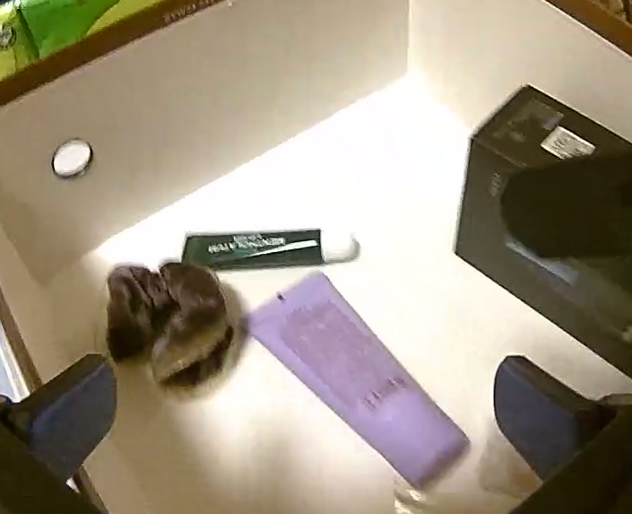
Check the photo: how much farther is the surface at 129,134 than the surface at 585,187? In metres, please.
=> 0.181
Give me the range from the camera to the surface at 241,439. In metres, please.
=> 0.271
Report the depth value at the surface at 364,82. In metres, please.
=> 0.367
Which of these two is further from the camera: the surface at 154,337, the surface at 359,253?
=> surface at 359,253
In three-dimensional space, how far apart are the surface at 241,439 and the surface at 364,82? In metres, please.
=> 0.207
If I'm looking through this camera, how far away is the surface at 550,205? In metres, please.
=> 0.120
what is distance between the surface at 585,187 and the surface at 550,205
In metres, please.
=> 0.009
